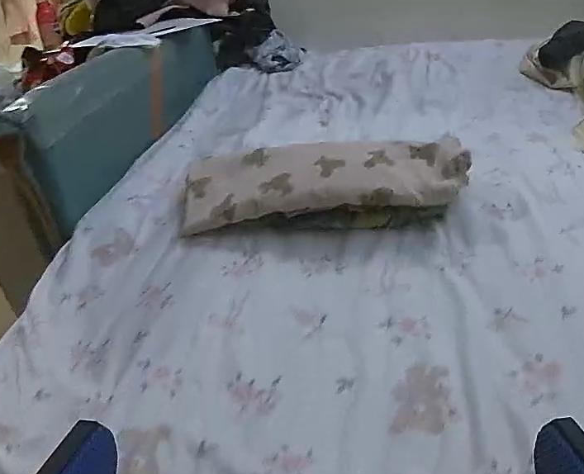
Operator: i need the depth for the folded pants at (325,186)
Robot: 597 millimeters
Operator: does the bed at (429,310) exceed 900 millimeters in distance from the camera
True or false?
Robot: false
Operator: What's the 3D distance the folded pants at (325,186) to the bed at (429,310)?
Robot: 199 millimeters
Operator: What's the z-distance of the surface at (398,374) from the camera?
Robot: 417 millimeters
